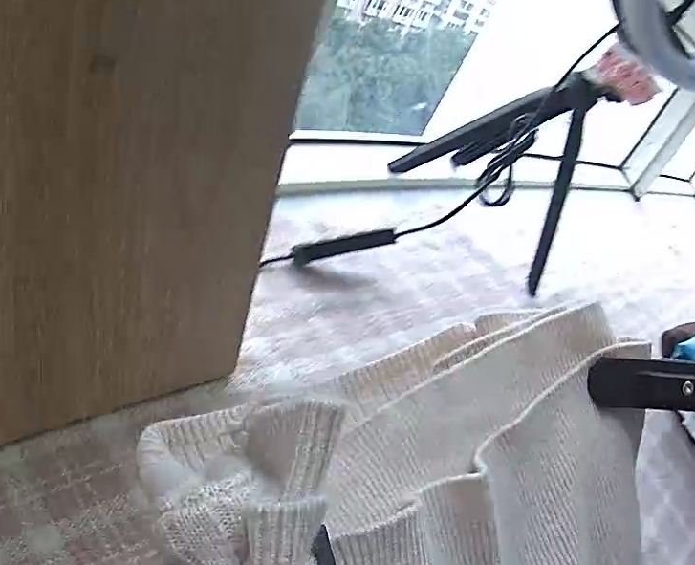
How far is point (46, 336) from point (353, 293)? Answer in cm. Use a full sentence.
=> Point (46, 336) and point (353, 293) sit about 21.4 centimetres from each other.
Identify the one closer to the camera: point (116, 246) or point (231, 330). Use a full sentence.
=> For point (116, 246) versus point (231, 330), closer to the camera is point (116, 246).
How much distance separates the camera from point (46, 336)? Answer in cm. Use a full sentence.
=> Seen from the camera, point (46, 336) lies at a depth of 19.2 centimetres.
Point (304, 359) closer than 10 centimetres to the lens?
=> no
